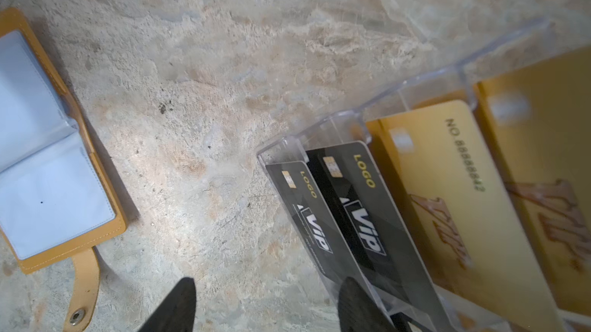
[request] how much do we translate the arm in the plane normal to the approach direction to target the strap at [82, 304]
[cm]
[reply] 14.1 centimeters to the left and 10.5 centimeters down
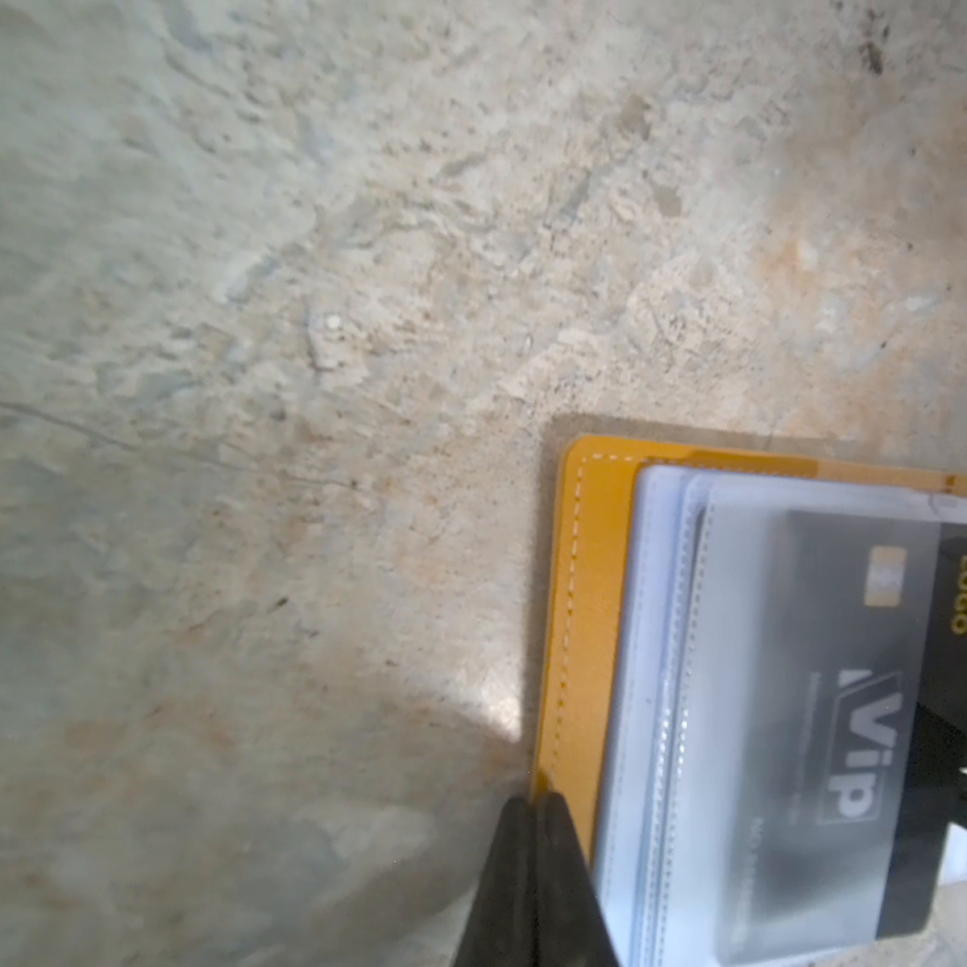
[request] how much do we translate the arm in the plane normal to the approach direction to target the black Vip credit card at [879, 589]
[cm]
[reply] 6.6 centimeters to the right and 2.8 centimeters up
